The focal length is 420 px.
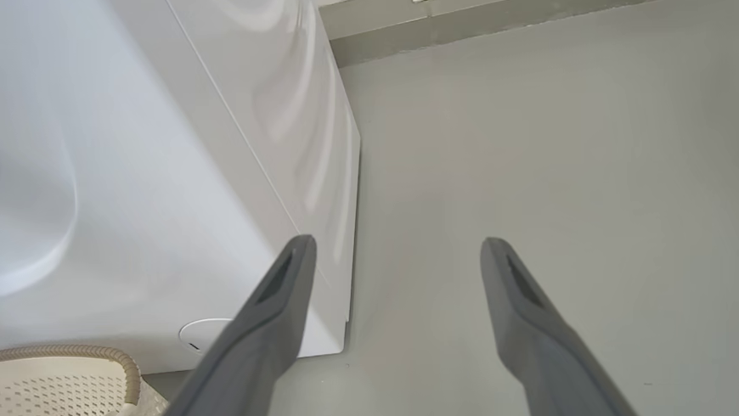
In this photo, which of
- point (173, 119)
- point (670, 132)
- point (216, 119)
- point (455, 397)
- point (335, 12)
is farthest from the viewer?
point (335, 12)

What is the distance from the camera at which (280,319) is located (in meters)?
0.080

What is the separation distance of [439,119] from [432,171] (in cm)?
14.3

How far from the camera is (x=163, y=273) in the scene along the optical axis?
1.196ft

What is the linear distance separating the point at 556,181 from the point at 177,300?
19.43 inches

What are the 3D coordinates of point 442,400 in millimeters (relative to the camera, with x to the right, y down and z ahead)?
(74, 192, 431)

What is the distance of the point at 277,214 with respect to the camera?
358mm

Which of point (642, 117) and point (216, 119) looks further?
point (642, 117)

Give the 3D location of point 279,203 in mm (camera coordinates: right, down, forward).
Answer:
(-77, -4, 367)

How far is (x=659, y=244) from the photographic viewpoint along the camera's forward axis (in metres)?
0.476

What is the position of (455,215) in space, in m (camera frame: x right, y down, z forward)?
(0.122, 0.010, 0.592)

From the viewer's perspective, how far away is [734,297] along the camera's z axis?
16.21 inches

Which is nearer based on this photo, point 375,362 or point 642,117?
point 375,362

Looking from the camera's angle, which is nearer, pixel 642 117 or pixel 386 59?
pixel 642 117

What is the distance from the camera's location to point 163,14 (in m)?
0.239

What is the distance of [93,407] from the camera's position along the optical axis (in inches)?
19.64

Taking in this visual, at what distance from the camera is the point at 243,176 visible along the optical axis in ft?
1.021

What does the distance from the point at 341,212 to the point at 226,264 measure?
221 mm

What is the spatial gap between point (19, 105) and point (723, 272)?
638 mm

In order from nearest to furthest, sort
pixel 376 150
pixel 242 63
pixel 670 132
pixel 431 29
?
1. pixel 242 63
2. pixel 670 132
3. pixel 376 150
4. pixel 431 29

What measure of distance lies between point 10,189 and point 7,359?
245 millimetres

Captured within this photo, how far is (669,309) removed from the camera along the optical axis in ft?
1.392

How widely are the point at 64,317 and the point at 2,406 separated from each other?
18.0 cm
